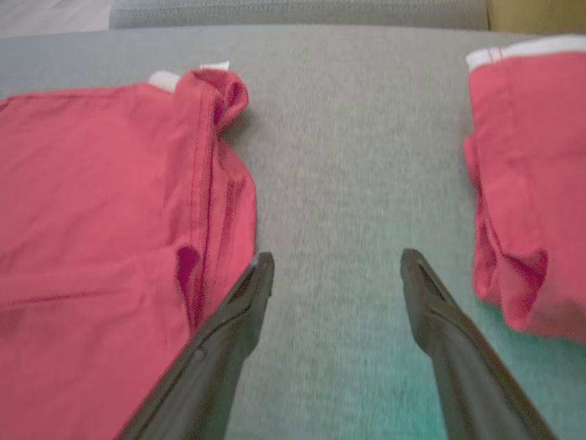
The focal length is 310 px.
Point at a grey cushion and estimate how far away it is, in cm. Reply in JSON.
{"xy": [443, 5], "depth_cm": 38.2}
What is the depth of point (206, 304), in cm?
12.4
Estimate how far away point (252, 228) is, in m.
0.141
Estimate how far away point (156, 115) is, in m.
0.169
